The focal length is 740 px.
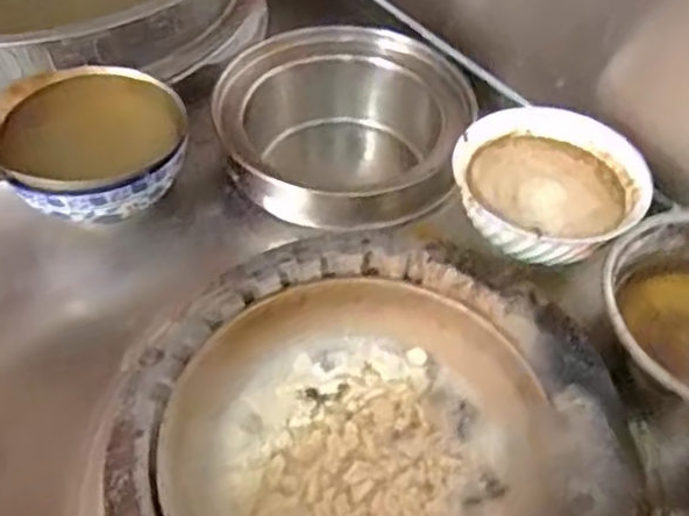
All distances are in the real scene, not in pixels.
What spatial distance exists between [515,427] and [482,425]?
28 millimetres

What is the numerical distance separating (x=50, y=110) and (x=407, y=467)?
539 millimetres

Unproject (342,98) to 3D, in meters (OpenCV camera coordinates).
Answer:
(-0.002, -0.207, 0.946)

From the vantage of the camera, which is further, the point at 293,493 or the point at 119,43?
the point at 119,43

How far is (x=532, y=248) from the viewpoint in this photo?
71.5 cm

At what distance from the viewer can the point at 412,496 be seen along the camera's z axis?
606 mm

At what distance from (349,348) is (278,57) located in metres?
0.420

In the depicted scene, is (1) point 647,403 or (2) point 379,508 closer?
(2) point 379,508

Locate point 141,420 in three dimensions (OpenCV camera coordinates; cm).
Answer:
(-16.1, 12.9, 58.8)

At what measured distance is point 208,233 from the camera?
0.845m

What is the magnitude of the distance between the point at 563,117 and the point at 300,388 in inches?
16.33

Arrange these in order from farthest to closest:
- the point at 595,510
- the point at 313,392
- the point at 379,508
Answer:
the point at 313,392
the point at 379,508
the point at 595,510

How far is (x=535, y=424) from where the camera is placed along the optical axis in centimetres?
63.3

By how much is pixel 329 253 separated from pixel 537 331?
197 millimetres

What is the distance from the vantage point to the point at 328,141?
0.987 m

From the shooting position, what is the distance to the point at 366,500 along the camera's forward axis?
603mm

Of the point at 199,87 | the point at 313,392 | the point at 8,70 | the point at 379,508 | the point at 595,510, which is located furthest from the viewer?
the point at 199,87

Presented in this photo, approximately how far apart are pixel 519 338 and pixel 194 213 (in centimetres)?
40.5

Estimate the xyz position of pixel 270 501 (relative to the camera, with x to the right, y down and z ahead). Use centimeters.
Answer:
(-6.0, 19.8, 60.0)

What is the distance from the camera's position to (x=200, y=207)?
33.25 inches

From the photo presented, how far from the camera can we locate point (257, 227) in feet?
2.744

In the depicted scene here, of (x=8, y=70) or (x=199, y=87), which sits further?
(x=199, y=87)

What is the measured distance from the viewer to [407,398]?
663 millimetres
